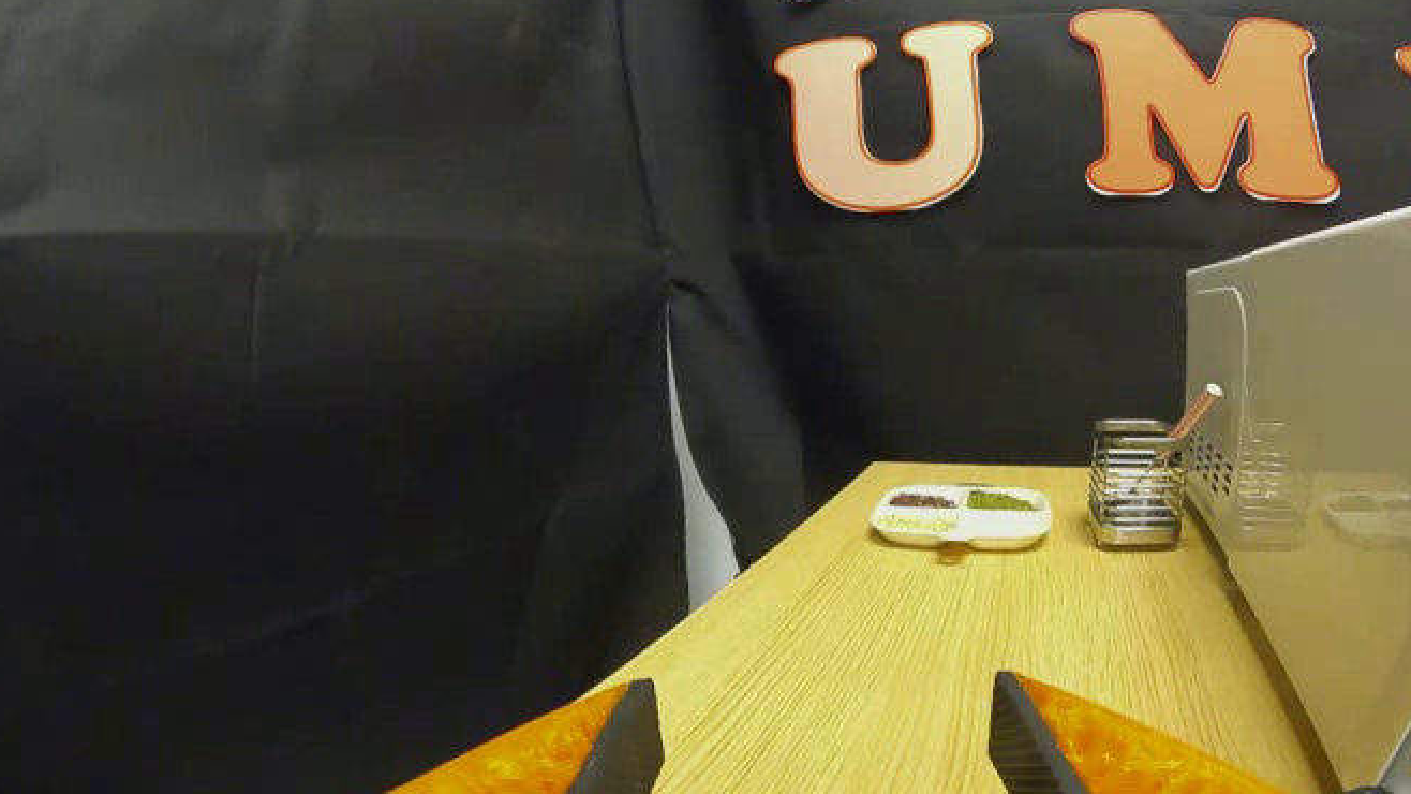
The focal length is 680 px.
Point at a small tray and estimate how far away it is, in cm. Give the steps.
Position in the image: (961, 516)
Endpoints: (871, 514), (1051, 518)
Size in pixels = sqrt((1051 - 871)**2 + (518 - 514)**2) = 180 px
Actual size ~ 16.9 cm
Distance = focal length * actual size / size in pixels = 680 * 16.9 / 180 = 63.8 cm
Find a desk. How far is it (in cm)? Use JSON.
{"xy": [833, 683], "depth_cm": 33.9}
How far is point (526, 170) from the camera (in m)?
0.756
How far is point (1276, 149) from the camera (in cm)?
71.4
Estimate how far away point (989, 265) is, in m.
0.888
